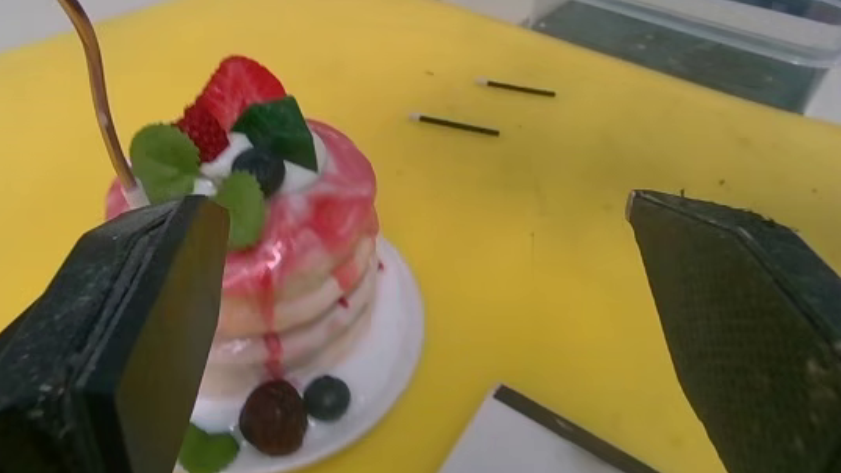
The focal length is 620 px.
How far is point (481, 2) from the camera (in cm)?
52.3
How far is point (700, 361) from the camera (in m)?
0.08
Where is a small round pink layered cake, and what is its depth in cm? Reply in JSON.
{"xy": [299, 287], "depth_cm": 18.3}
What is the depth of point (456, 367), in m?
0.22
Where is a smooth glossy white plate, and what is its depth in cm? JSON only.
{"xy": [379, 365], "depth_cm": 20.4}
